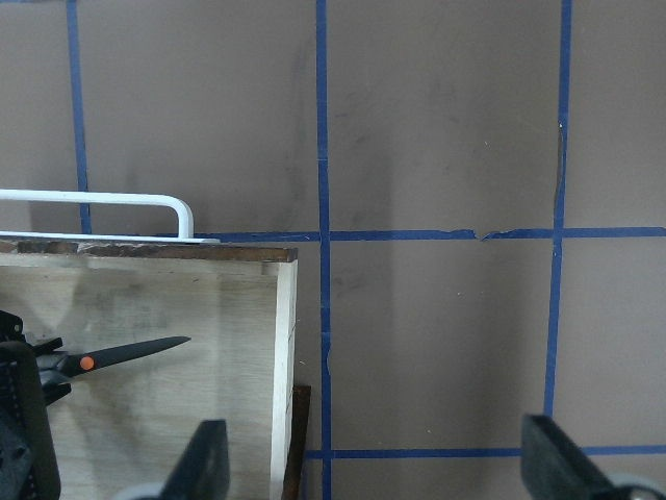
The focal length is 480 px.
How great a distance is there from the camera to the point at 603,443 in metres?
0.52

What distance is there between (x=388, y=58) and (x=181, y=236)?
0.27 meters

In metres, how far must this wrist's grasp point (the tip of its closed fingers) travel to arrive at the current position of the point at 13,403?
0.17

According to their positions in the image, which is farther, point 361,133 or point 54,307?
point 361,133

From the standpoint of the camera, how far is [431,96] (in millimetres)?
475

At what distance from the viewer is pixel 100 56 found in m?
0.47

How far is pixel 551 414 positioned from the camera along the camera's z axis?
0.52m

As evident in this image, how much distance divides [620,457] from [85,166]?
0.65m

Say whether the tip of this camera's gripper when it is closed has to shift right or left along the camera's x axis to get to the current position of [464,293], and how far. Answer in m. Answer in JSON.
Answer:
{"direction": "right", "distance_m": 0.120}

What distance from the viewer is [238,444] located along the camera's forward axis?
37.9cm

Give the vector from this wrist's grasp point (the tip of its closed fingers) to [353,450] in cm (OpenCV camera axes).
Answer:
(0.5, 16.1, 36.3)

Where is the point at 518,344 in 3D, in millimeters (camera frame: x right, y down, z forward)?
(189, 102, 506)

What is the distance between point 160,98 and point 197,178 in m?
0.09

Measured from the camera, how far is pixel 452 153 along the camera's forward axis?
1.582ft

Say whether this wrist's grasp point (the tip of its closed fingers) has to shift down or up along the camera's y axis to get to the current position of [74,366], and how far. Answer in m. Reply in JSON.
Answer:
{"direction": "down", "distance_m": 0.029}

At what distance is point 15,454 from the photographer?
22.0cm

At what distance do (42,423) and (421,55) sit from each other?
0.43 m

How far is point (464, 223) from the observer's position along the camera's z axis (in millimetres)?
491

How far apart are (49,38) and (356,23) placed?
0.30 metres

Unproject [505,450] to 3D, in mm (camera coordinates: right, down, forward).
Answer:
(180, 221, 521)

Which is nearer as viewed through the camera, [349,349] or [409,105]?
[409,105]

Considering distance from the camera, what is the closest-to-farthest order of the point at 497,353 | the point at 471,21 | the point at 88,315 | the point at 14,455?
1. the point at 14,455
2. the point at 88,315
3. the point at 471,21
4. the point at 497,353

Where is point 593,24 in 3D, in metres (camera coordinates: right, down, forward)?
(0.248, -0.217, 0.467)

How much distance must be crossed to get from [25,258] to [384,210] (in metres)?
0.31

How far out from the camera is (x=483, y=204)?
48.9 centimetres

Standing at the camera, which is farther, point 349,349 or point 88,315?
point 349,349

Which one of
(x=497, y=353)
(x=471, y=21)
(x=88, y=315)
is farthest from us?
(x=497, y=353)
